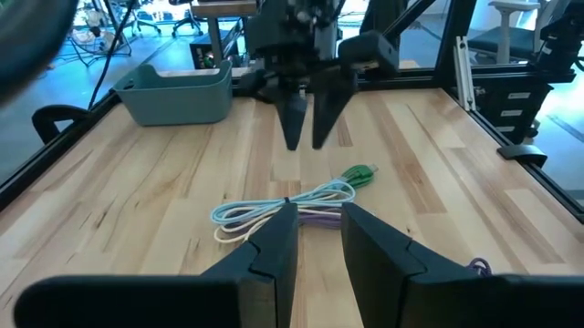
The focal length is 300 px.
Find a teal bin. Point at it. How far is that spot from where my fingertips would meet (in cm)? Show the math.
Where the fingertips would meet: pixel (321, 218), depth ≈ 11.0 cm
Teal bin: pixel (171, 100), depth ≈ 54.2 cm
Ahead = object depth - fingertip depth = 54.2 - 11.0 = 43.2 cm
Right of the fingertips ≈ -23.6 cm
Down from the fingertips ≈ -14.1 cm
Distance = √(ahead² + right² + down²) = √(43.2² + (-23.6)² + (-14.1)²) = 51.2 cm
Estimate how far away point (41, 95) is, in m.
3.15
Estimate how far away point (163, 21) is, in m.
4.57
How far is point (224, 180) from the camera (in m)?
0.44
